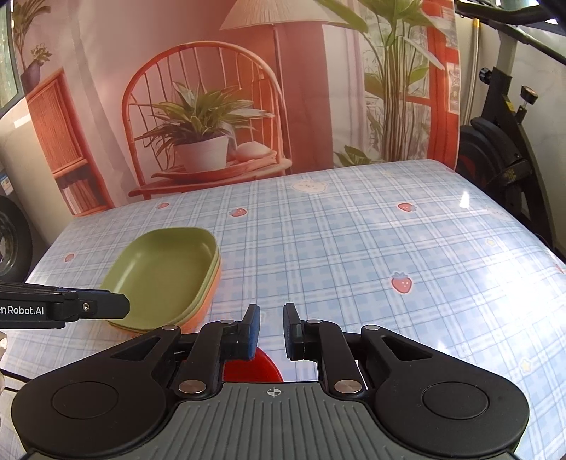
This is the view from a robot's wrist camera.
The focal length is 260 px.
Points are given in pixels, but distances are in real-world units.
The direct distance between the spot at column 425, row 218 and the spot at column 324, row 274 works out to 189 mm.
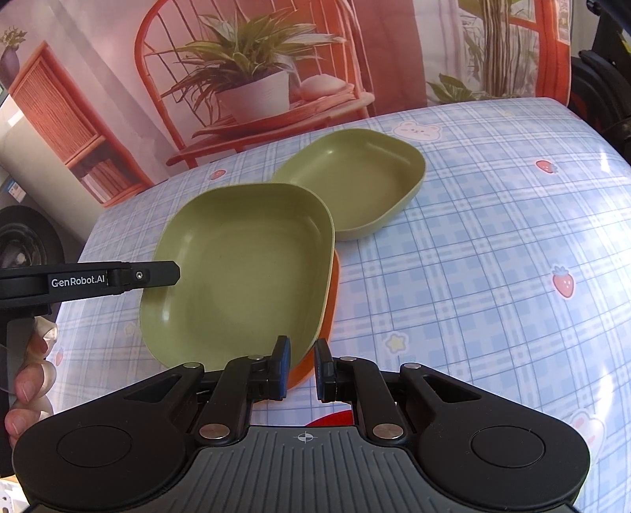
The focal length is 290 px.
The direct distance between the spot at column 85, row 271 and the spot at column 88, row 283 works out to 7 mm.
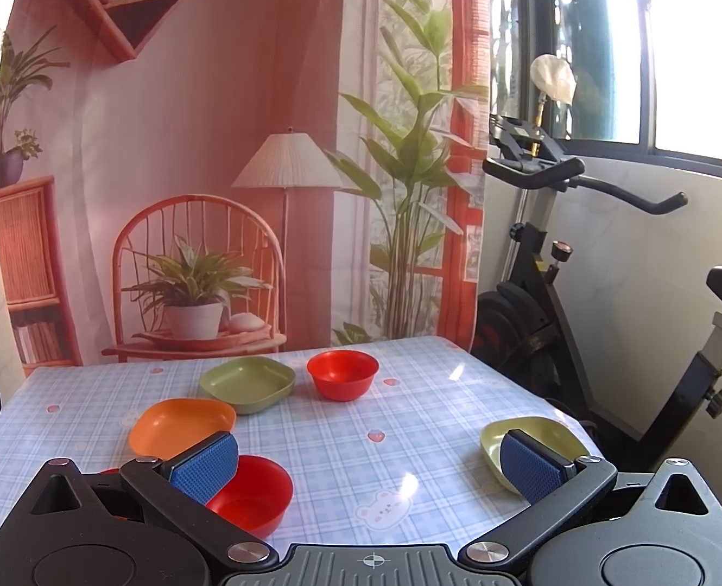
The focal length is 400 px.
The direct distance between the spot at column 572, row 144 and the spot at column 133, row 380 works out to 1529 mm.
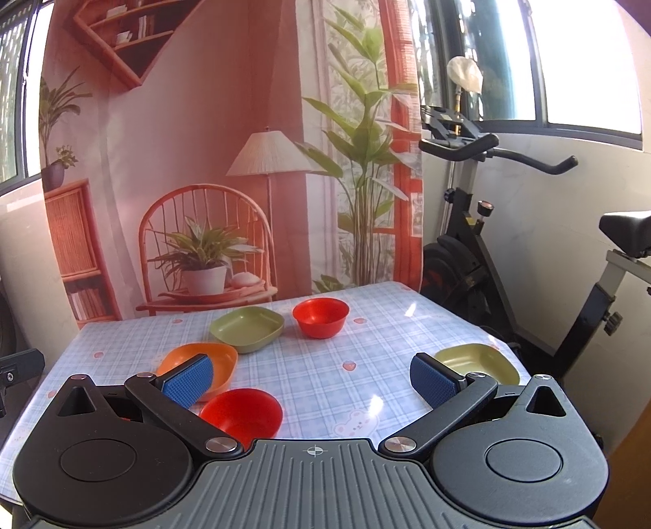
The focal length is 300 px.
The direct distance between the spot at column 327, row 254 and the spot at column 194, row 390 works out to 860 mm.
